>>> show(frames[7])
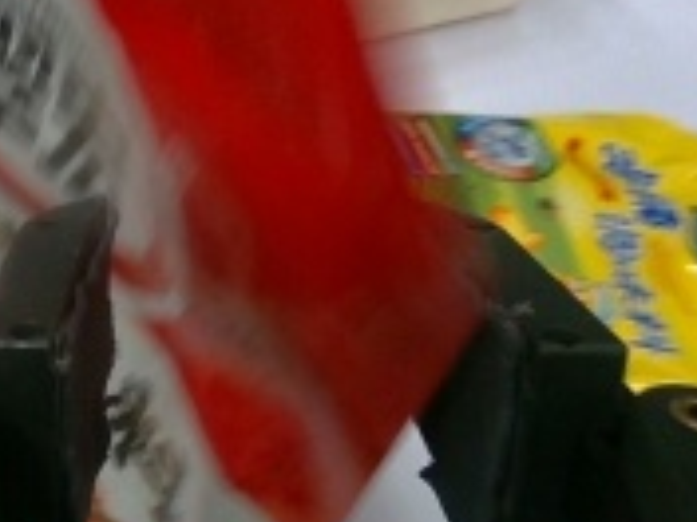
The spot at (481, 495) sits 8.5 centimeters from the camera.
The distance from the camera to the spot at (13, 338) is 6.8 centimeters.
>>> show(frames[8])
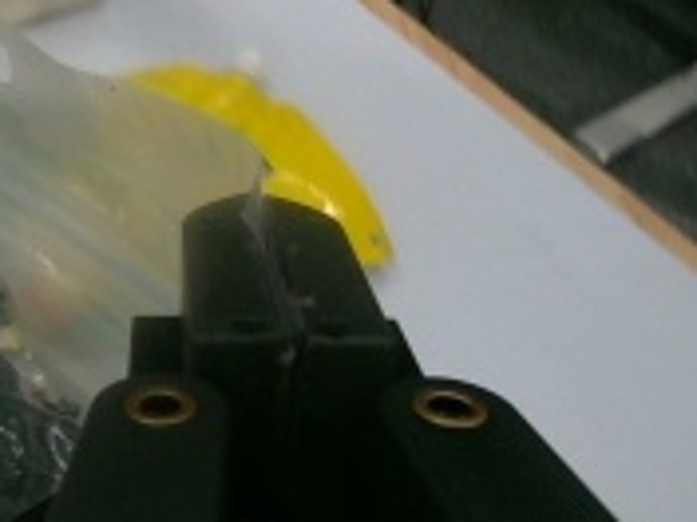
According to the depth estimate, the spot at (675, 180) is 164.9 centimeters from the camera.
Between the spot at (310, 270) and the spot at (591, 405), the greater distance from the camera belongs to the spot at (591, 405).
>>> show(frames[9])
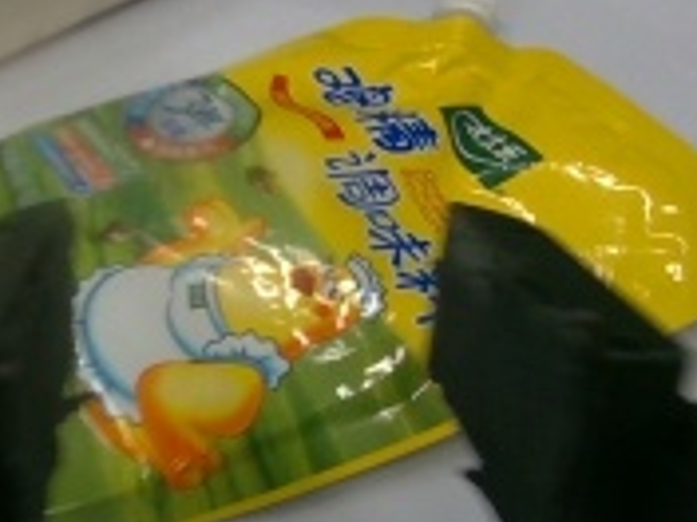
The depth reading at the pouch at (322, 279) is 22.1 centimeters.
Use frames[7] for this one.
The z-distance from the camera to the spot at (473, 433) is 8.6 centimeters.
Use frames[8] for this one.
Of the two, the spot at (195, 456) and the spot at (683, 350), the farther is the spot at (683, 350).
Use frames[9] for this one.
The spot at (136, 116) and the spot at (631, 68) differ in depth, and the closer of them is the spot at (136, 116).
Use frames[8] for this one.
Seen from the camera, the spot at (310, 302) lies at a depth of 8.4 centimeters.
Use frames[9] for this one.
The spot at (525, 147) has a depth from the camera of 26.5 centimeters.
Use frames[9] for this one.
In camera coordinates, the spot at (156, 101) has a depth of 26.0 centimeters.
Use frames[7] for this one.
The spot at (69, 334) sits 7.2 centimeters from the camera.
